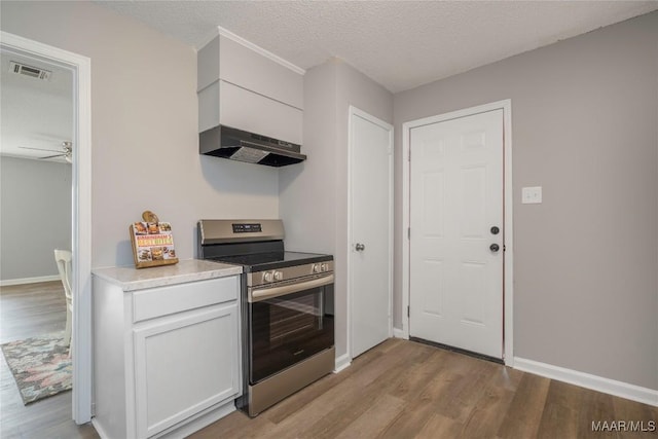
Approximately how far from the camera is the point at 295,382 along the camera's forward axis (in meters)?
2.10

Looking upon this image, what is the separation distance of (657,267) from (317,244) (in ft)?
7.41

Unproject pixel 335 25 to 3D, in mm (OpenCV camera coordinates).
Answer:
(45, -1309, 2100)

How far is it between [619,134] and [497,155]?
0.74 m

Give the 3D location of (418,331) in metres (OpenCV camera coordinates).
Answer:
(0.88, 1.09, 3.04)

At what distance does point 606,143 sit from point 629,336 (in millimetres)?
1302

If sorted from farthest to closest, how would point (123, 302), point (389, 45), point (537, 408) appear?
1. point (389, 45)
2. point (537, 408)
3. point (123, 302)

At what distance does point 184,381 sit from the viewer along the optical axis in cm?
163

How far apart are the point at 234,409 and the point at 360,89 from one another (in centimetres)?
262

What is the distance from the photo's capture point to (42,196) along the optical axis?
6.30 meters

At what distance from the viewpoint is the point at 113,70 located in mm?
1943

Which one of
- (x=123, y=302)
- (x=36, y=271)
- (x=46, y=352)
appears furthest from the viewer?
(x=36, y=271)

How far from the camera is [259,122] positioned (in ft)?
7.92

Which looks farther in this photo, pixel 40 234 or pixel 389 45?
pixel 40 234

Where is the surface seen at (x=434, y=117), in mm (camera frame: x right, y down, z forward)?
(994, -960, 2939)

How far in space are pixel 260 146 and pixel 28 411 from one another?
2.22 m

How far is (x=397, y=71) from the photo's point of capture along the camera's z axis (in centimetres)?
276

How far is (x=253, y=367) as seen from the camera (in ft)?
6.09

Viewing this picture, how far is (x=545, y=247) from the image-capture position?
237 cm

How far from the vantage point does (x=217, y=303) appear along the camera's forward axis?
1.78 m

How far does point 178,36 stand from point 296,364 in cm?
242

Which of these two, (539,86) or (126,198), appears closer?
(126,198)
